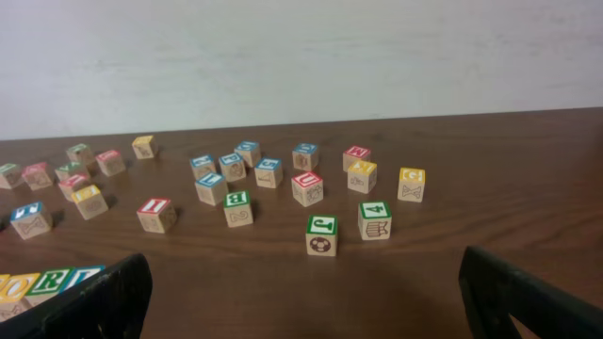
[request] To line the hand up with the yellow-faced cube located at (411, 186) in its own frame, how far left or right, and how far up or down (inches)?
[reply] Right by 5.4 in / down by 4.2 in
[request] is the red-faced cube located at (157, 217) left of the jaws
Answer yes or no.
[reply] Yes
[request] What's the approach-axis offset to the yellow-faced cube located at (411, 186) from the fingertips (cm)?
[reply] 26.2 cm
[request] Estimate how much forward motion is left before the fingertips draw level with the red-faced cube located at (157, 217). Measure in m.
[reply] 0.228 m
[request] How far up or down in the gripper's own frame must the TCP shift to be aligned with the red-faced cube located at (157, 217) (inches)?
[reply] Down by 5.2 in
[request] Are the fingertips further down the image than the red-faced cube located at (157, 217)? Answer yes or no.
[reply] Yes
